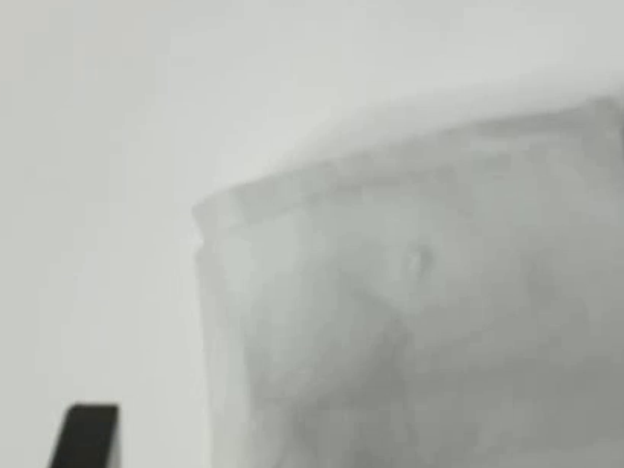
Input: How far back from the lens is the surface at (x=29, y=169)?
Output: About 24.7 cm.
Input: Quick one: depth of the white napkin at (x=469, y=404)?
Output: About 17.6 cm.
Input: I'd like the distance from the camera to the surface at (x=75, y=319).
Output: About 24.3 cm.
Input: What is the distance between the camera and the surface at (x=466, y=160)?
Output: About 18.3 cm.
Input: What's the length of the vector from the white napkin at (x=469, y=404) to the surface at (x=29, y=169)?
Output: About 12.0 cm.
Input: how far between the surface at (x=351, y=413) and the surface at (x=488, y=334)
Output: About 2.5 cm.
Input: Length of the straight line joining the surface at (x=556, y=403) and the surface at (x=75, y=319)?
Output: About 11.4 cm.
